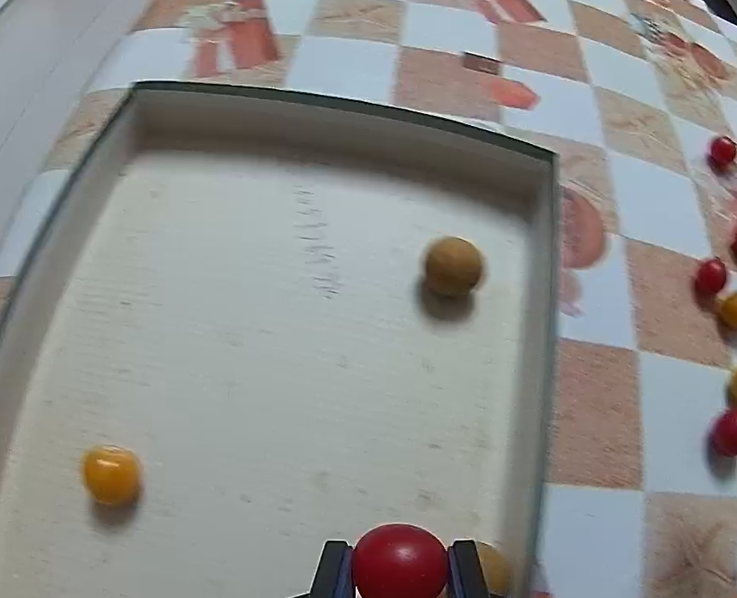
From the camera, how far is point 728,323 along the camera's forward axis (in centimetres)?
22.8

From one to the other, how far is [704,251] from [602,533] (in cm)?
17.4

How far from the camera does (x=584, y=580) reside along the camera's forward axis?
0.563 feet

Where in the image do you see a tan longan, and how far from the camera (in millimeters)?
(453, 266), 205 millimeters

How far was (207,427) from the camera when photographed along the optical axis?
0.609 ft

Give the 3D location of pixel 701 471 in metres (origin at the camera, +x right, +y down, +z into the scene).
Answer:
(0.151, 0.071, 0.195)

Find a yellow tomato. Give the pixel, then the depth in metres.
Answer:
[110, 475], 0.158 metres

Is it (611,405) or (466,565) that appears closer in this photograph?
(466,565)

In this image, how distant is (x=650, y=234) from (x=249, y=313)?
20.8 centimetres

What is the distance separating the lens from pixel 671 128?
30.8 centimetres

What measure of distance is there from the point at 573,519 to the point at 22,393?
0.761 ft

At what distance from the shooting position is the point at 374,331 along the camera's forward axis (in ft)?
0.688

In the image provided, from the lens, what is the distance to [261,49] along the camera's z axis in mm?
304

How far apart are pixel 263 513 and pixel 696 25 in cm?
56.2

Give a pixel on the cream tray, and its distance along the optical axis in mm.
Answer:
(259, 135), 255 mm

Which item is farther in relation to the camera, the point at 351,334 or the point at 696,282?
the point at 696,282

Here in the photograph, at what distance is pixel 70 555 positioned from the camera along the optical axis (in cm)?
15.8

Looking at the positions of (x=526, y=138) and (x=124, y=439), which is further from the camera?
(x=526, y=138)

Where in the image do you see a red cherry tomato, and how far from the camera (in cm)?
[400,579], 9.4 cm

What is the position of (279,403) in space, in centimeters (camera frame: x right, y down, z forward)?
(-3.3, 3.8, 19.2)

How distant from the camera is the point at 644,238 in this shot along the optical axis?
0.835ft
